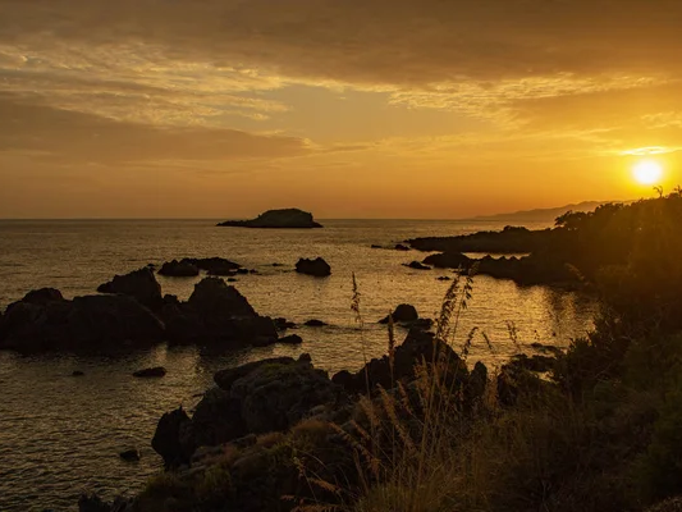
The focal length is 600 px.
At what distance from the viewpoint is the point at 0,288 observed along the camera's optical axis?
247ft

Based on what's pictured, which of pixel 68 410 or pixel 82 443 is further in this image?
pixel 68 410

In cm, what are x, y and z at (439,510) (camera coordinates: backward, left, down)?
(-504, -83, 215)

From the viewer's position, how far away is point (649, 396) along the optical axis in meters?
8.05

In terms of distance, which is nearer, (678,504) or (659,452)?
(678,504)

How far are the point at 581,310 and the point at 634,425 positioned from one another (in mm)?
54699

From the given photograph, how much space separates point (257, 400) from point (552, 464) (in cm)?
1702

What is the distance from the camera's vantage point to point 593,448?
7.03 m

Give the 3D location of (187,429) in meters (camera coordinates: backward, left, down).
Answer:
(-23.36, 6.00, 6.78)

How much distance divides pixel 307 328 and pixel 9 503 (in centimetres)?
3269

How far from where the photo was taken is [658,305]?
13641mm

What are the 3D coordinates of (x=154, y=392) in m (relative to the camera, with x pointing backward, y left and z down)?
(-34.36, 10.74, 7.84)

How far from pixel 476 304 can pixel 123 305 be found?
117ft

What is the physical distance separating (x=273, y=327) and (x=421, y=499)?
147 ft

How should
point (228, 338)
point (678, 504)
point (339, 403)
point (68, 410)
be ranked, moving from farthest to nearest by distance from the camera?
point (228, 338) > point (68, 410) > point (339, 403) > point (678, 504)

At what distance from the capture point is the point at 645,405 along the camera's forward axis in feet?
26.1

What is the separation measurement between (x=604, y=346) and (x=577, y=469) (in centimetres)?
679

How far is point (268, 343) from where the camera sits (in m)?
46.8

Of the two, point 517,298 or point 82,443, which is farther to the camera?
point 517,298

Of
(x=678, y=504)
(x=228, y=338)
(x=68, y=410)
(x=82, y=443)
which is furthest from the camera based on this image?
(x=228, y=338)

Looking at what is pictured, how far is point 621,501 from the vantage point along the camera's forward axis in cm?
578

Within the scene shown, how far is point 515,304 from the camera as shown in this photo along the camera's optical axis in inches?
2563

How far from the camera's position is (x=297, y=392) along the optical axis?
873 inches
